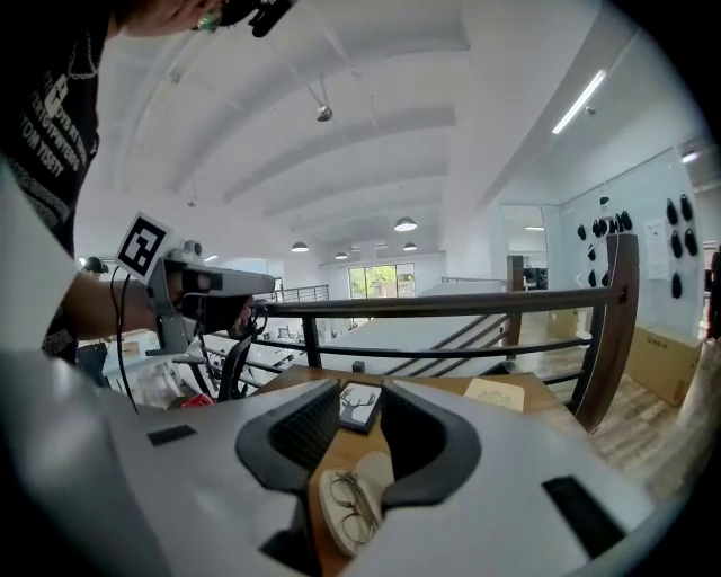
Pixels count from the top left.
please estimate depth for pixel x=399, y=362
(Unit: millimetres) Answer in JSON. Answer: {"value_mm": 2133}
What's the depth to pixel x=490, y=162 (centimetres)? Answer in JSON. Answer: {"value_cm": 137.3}
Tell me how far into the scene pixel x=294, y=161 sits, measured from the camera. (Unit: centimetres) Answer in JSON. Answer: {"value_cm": 282.6}
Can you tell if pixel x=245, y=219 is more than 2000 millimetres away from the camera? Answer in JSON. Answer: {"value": true}
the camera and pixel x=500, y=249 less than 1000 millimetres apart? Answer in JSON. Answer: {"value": false}
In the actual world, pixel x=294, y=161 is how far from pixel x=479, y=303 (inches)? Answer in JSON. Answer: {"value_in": 156.3}
